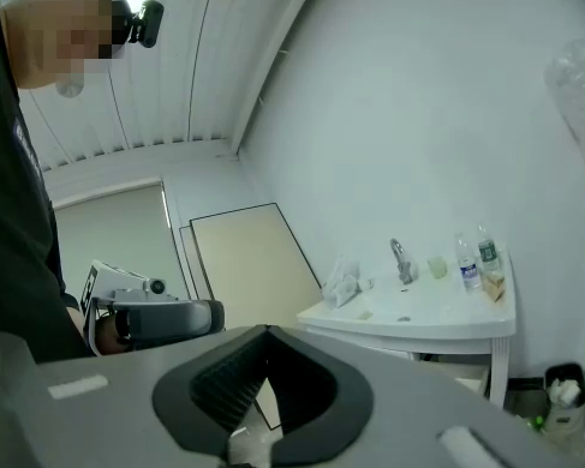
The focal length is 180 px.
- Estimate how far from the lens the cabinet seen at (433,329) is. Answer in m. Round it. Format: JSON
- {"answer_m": 0.4}
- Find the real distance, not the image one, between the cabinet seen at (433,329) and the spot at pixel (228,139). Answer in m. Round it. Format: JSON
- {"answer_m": 2.8}
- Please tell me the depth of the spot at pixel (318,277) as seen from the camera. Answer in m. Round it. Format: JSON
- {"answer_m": 1.6}
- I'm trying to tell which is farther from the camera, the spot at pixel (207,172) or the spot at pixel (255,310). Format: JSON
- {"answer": "spot at pixel (207,172)"}
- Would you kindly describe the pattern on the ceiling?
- Long parallel lines or ridges
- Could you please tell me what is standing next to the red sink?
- The sink is actually white, and clear plastic bottles are standing on it.
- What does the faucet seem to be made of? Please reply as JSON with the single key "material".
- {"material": "metal"}
